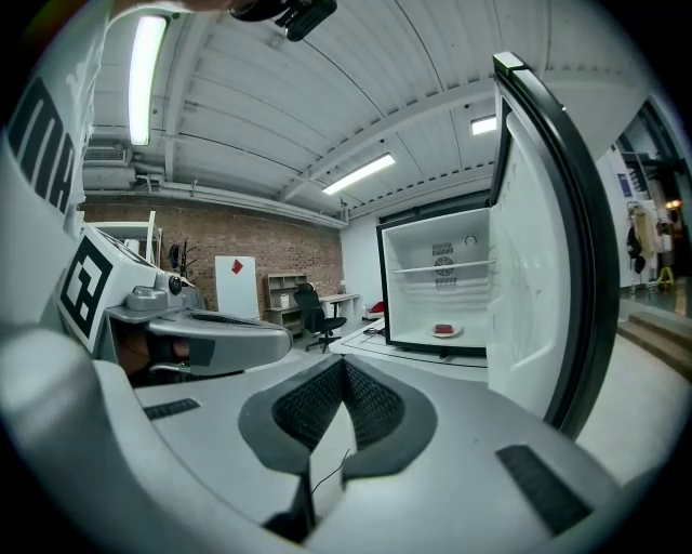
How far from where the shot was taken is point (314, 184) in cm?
265.4

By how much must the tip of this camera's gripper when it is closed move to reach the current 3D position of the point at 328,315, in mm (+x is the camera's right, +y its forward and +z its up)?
(-299, 2874, -683)

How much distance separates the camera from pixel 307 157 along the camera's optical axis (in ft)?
6.784

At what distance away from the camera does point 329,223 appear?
12.352ft

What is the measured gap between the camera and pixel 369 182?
2.819m

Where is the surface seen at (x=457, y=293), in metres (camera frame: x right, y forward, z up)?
(0.472, 0.601, -0.075)

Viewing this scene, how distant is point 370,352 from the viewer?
2.015ft

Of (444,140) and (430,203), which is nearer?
(444,140)

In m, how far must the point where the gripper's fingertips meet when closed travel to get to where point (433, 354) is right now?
0.552

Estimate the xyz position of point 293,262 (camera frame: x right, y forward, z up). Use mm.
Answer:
(-1042, 3250, 274)

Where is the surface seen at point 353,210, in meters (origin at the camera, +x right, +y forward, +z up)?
(0.212, 3.976, 1.655)

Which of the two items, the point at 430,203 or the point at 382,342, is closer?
the point at 382,342

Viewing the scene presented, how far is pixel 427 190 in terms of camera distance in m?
2.882

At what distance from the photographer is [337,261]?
4.234 metres

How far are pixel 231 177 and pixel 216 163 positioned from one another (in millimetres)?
397

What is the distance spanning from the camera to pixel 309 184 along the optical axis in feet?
8.772

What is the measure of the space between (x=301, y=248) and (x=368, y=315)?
1969 millimetres

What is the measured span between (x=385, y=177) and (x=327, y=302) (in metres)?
2.548

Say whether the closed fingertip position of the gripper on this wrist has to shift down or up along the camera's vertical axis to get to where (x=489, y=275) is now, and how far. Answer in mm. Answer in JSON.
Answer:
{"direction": "up", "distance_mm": 55}

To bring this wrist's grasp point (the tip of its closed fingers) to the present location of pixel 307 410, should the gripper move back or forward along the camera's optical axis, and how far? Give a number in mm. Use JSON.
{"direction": "back", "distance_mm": 41}

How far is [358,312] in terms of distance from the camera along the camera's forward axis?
370.3 centimetres

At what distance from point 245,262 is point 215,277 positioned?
439 mm

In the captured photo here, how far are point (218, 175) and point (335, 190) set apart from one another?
190.3cm

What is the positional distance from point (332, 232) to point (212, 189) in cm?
287.4

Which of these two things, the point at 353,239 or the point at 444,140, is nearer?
the point at 444,140

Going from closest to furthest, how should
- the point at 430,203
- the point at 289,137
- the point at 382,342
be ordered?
the point at 382,342 < the point at 289,137 < the point at 430,203

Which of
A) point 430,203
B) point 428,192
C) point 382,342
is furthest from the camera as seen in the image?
point 430,203
